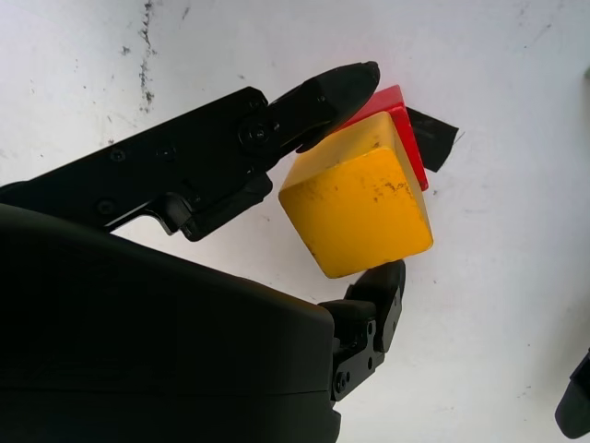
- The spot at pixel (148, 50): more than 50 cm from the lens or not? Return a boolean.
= False
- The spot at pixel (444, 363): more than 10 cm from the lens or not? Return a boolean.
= True
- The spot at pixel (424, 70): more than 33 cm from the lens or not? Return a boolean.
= False
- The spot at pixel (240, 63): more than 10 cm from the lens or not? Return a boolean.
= True
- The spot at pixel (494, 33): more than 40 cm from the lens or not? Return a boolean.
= False
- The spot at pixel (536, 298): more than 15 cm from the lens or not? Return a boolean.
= True
